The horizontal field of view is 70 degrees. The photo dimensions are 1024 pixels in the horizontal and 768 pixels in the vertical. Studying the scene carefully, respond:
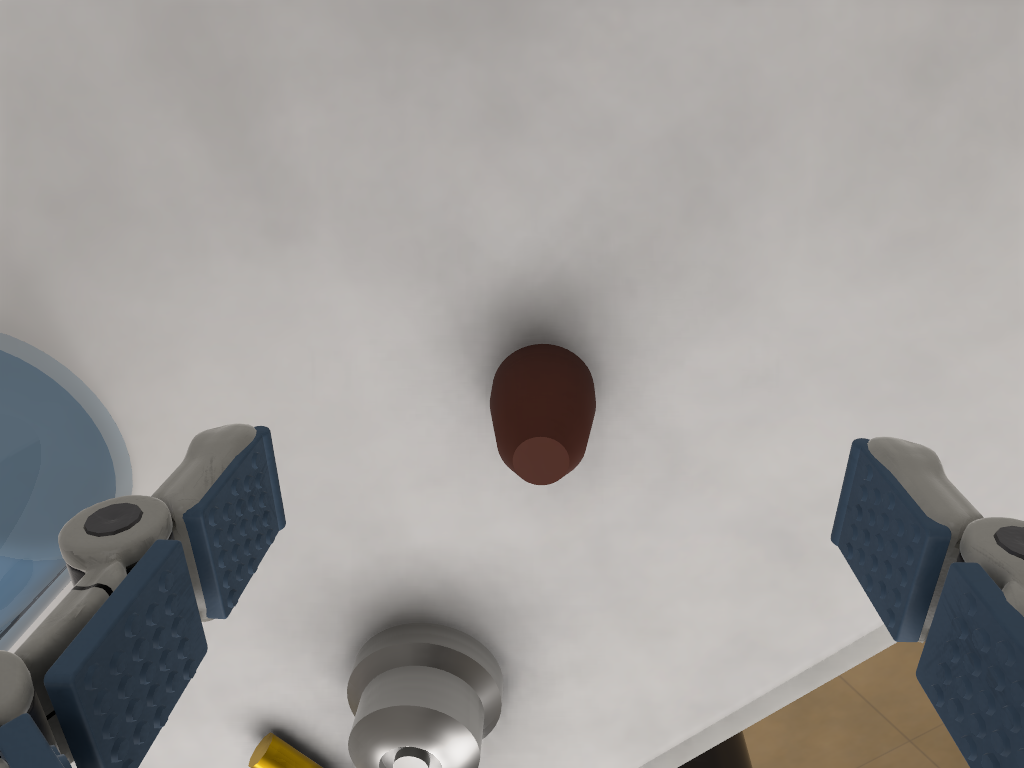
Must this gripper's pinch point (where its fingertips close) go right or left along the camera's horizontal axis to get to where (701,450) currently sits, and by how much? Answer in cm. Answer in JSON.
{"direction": "right", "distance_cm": 4.2}

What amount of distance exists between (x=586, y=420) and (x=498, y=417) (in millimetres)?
20

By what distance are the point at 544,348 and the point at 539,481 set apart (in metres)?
0.036

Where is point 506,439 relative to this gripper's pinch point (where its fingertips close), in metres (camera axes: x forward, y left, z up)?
(0.018, 0.009, 0.006)

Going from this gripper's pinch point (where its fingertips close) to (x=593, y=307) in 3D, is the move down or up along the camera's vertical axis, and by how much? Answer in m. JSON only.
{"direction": "up", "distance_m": 0.037}

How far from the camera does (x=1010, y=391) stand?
0.584ft

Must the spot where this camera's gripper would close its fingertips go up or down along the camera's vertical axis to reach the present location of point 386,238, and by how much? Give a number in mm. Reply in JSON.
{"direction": "up", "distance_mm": 52}

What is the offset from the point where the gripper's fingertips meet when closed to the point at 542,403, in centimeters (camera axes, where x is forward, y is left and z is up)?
(1.8, 0.2, 1.4)

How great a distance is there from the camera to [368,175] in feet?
0.537

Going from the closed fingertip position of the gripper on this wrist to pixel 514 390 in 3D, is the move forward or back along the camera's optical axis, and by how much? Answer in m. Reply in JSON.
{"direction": "forward", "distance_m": 0.025}

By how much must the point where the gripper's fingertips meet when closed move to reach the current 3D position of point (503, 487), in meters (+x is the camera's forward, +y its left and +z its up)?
(0.059, 0.010, -0.010)

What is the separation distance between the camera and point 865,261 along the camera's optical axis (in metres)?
0.166

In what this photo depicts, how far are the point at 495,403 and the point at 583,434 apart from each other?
0.023m

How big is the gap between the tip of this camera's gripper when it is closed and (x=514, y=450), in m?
0.017

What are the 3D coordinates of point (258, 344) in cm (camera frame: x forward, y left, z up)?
(18.3, 6.4, 1.0)

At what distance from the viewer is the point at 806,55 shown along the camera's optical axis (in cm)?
14.9

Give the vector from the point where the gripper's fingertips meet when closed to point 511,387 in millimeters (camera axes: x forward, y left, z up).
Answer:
(27, 8, 17)

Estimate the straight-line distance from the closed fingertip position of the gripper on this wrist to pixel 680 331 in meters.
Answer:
0.058

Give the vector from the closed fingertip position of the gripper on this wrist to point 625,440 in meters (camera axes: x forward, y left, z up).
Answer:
(0.051, -0.022, 0.003)

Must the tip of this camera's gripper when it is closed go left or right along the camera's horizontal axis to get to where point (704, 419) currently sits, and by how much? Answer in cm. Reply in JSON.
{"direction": "right", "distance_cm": 4.1}
